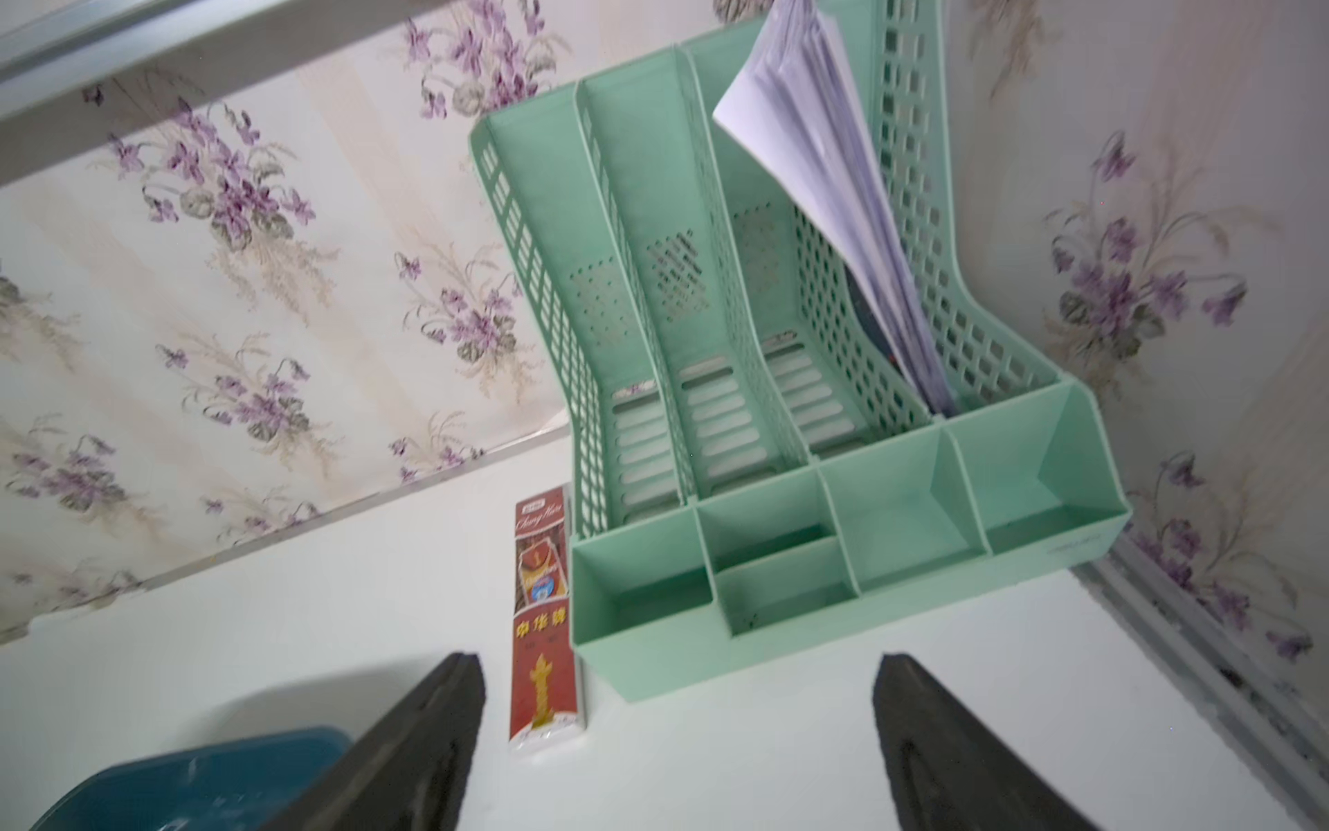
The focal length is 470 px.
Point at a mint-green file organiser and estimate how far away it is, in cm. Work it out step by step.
Position in the image: (791, 431)
Edges: (688, 42), (868, 627)
Size in pixels = sqrt((868 - 688)**2 + (627 - 42)**2) = 612 px
Actual size ~ 41.4 cm
Distance from the camera = focal length * actual size / size in pixels = 470 * 41.4 / 612 = 31.8 cm
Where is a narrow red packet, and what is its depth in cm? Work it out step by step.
Position in the image: (547, 647)
Edges: (542, 738), (549, 489)
Size in pixels = sqrt((549 - 542)**2 + (738 - 489)**2) = 249 px
Actual size ~ 19.2 cm
Distance from the camera = focal length * actual size / size in pixels = 470 * 19.2 / 249 = 36.2 cm
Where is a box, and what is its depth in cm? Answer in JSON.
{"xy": [202, 776], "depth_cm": 32.5}
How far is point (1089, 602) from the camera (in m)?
0.288
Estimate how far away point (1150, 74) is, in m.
0.258
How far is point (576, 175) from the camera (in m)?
0.411
